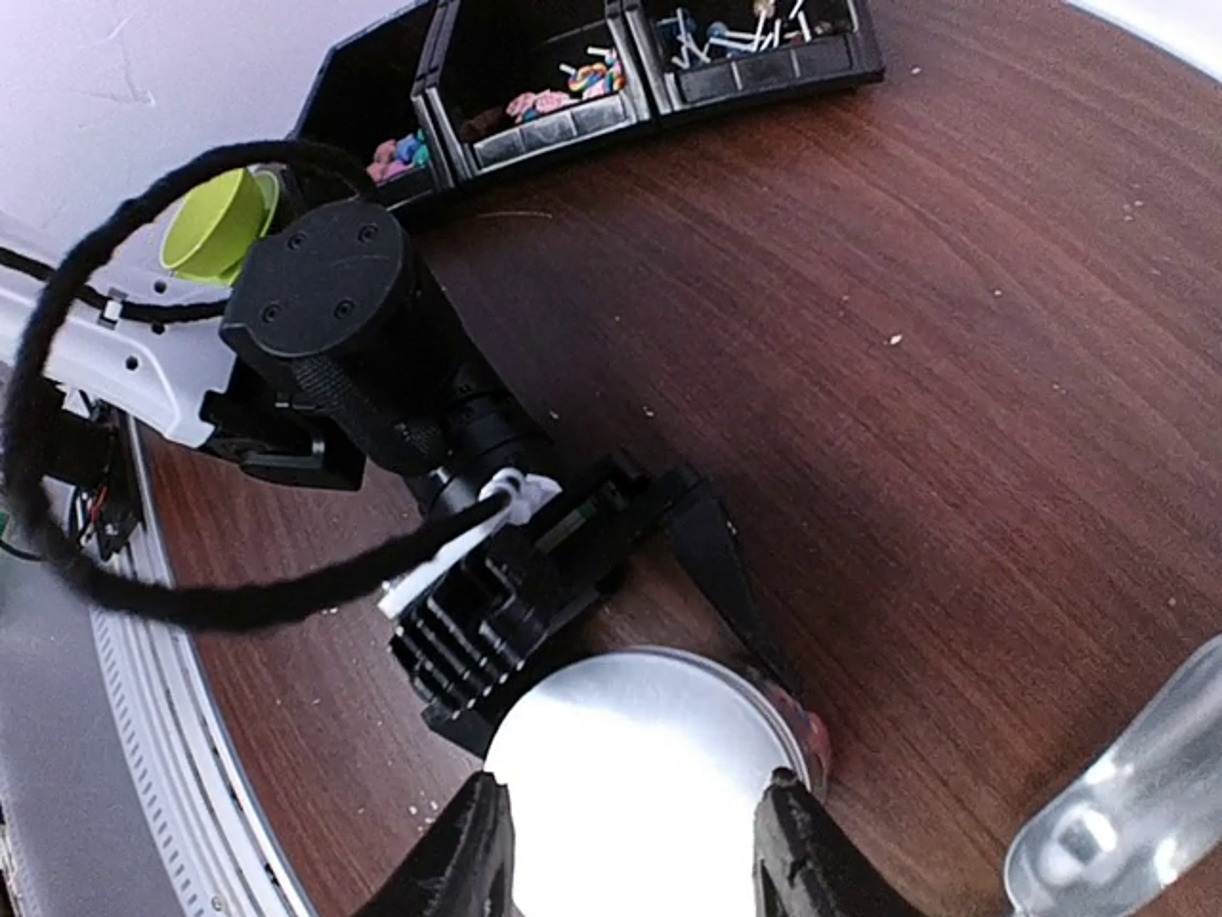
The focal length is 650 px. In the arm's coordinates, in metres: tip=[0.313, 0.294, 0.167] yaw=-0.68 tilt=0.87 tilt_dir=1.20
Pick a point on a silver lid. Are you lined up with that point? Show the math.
Silver lid: at (638, 755)
Where the gripper would land if it went straight down: (709, 771)
Gap right in the picture ≈ -0.017 m
Gap up in the picture ≈ 0.004 m
Picture right, in the arm's axes = (cos(yaw), sin(yaw)) = (cos(-0.68), sin(-0.68)) = (0.778, -0.629)
Picture up, in the arm's axes = (-sin(yaw), cos(yaw)) = (0.629, 0.778)
Move = gap right × picture right + gap up × picture up = -0.017 × (0.778, -0.629) + 0.004 × (0.629, 0.778) = (-0.011, 0.014) m
Target = tip + move = (0.313, 0.294) + (-0.011, 0.014) = (0.302, 0.308) m
Length of the move = √((-0.011)² + 0.014²) = 0.018 m
Lined up (within 0.02 m)? 0.018 < 0.02, so yes
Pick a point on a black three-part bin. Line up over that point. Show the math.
Black three-part bin: at (440, 71)
Where the gripper would land if it went straight down: (709, 771)
Gap right in the picture ≈ -0.129 m
Gap up in the picture ≈ 0.344 m
Picture right, in the arm's axes = (cos(yaw), sin(yaw)) = (cos(-0.68), sin(-0.68)) = (0.778, -0.629)
Picture up, in the arm's axes = (-sin(yaw), cos(yaw)) = (0.629, 0.778)
Move = gap right × picture right + gap up × picture up = -0.129 × (0.778, -0.629) + 0.344 × (0.629, 0.778) = (0.116, 0.349) m
Target = tip + move = (0.313, 0.294) + (0.116, 0.349) = (0.429, 0.643) m
Length of the move = √(0.116² + 0.349²) = 0.368 m
Lined up to begin with (within 0.02 m)? 0.368 ≥ 0.02, so no
